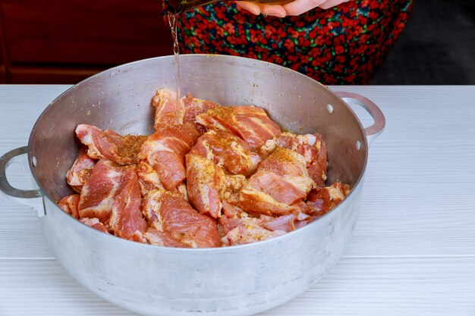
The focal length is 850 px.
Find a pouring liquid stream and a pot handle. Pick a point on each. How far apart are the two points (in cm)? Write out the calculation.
Pouring liquid stream: at (177, 62), depth ≈ 98.9 cm
Pot handle: at (370, 110), depth ≈ 90.2 cm
Gap in the image plane ≈ 21.9 cm
Depth gap = 98.9 − 90.2 = 8.7 cm
Distance = √(gap in the image plane² + depth gap²) = √(21.9² + 8.7²) = 23.6 cm
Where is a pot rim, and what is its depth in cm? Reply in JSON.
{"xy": [218, 248], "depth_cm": 71.4}
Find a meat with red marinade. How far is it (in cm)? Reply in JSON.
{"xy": [241, 123], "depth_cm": 99.2}
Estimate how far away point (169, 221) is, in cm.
85.4
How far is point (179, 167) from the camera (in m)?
0.93
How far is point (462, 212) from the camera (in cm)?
93.2
